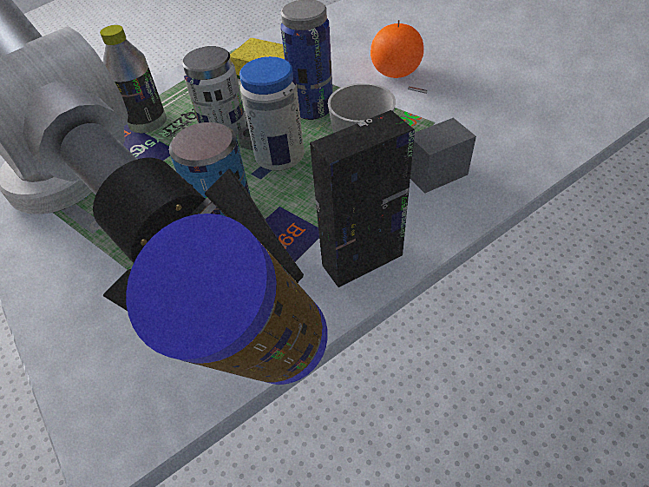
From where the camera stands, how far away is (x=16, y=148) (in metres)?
0.39

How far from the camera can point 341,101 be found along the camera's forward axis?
0.59m

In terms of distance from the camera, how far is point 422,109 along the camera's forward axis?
727mm

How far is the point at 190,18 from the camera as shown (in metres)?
2.42

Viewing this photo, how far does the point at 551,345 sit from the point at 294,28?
0.95 meters

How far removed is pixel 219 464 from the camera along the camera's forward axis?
103.4 centimetres

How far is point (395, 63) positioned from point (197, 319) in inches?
24.62

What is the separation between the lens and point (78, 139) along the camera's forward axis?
38.5cm

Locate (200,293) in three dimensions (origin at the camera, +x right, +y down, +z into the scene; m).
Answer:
(-0.057, 0.023, 0.224)

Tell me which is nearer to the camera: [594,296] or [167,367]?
[167,367]

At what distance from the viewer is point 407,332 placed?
1213mm

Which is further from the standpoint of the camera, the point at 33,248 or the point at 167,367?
the point at 33,248

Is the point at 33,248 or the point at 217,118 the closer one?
the point at 33,248

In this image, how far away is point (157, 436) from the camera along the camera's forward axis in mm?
434

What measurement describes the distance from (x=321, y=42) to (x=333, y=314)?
36.1 cm

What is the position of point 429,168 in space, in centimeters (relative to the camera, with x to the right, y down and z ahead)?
(12.4, -8.9, 58.3)

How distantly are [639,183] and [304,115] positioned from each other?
4.138 feet
